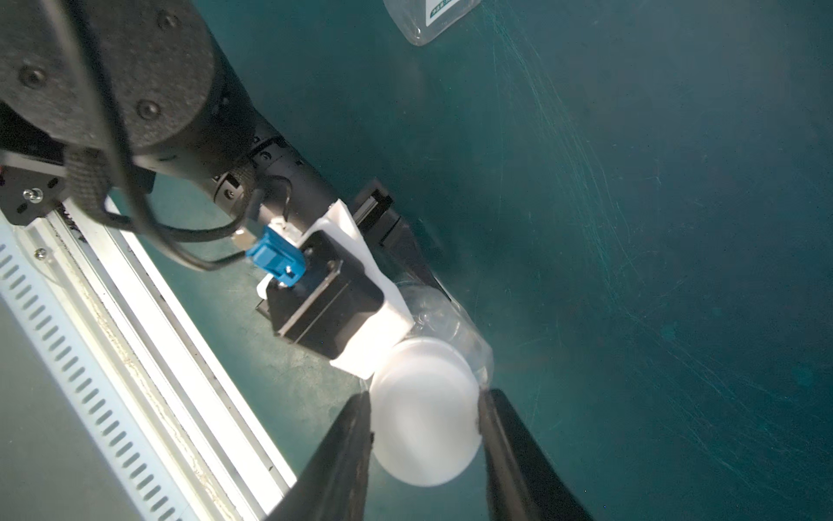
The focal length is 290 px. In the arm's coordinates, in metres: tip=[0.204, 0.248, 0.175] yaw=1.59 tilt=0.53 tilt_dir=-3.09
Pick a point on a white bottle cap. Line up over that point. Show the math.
White bottle cap: pixel (423, 387)
Spot straight below the gripper: (418, 403)
Gap right in the image ≈ 0.001 m
Gap up in the image ≈ 0.004 m
Image right, in the arm's axes = (cos(yaw), sin(yaw)) = (cos(1.59), sin(1.59)) = (-0.019, 1.000)
Image up, in the arm's axes = (-sin(yaw), cos(yaw)) = (-1.000, -0.019)
Move = gap right × image right + gap up × image up = 0.001 × (-0.019, 1.000) + 0.004 × (-1.000, -0.019) = (-0.004, 0.001) m
New position = tip + move = (0.204, 0.248) + (-0.004, 0.001) = (0.200, 0.249) m
Distance to move = √((-0.004)² + 0.001²) = 0.004 m
Lined up before moving (within 0.02 m)? 0.004 < 0.02, so yes
